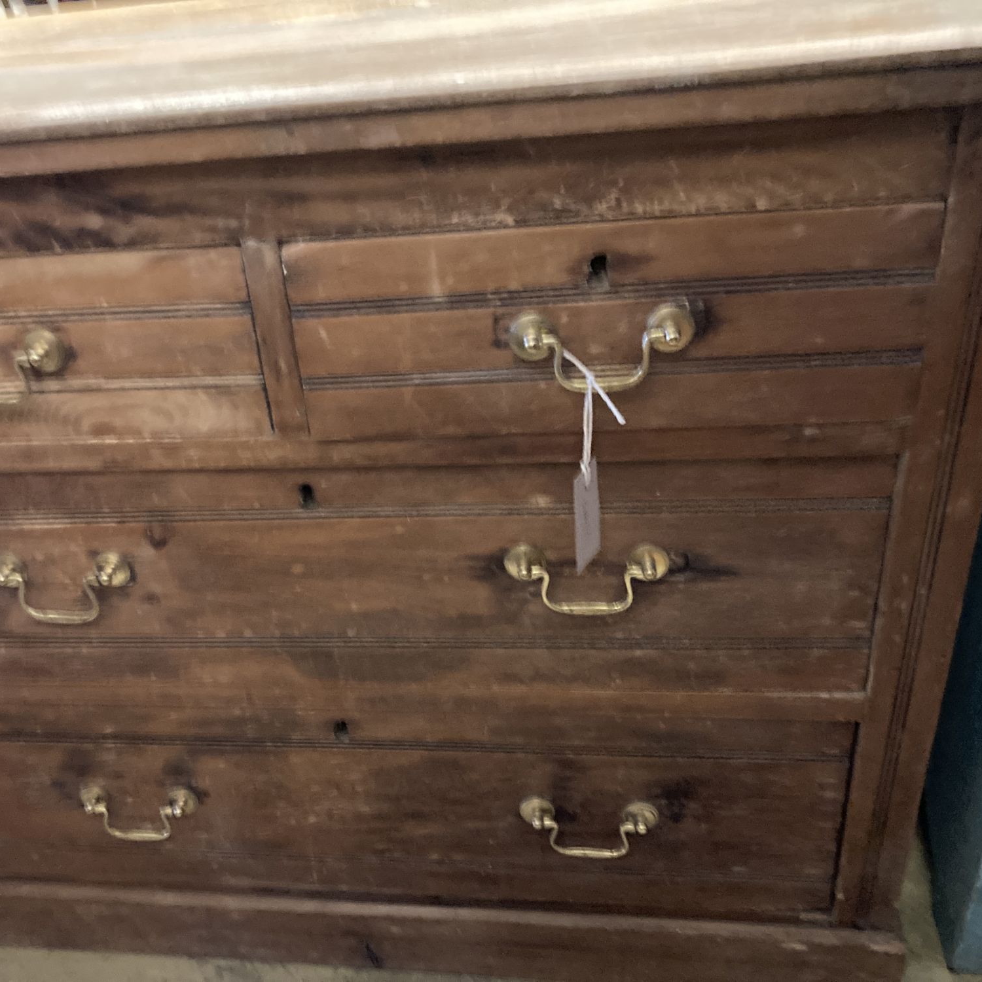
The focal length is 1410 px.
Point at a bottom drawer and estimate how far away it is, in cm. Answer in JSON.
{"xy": [410, 819], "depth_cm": 119.8}
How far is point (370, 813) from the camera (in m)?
1.202
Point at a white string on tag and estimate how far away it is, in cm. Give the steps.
Location: (590, 411)
Opposite edges: (580, 359), (589, 482)
Apparent size = √((589 − 580)² + (482 − 359)²) = 123 px
True size ≈ 8.4 cm
Depth = focal length × true size ÷ apparent size = 1410 × 8.4 ÷ 123 = 96.3 cm
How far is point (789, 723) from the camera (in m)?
1.090
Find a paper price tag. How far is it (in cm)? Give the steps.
Location: (585, 516)
Opposite edges: (582, 571), (590, 457)
Apparent size = √((590 − 582)² + (571 − 457)²) = 114 px
True size ≈ 8.1 cm
Depth = focal length × true size ÷ apparent size = 1410 × 8.1 ÷ 114 = 100.2 cm
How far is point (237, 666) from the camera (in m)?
1.136
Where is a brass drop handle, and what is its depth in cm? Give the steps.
Location: (654, 338)
Opposite edges: (512, 349), (692, 338)
Apparent size = √((692 − 512)² + (349 − 338)²) = 180 px
True size ≈ 11.9 cm
Depth = focal length × true size ÷ apparent size = 1410 × 11.9 ÷ 180 = 93.2 cm
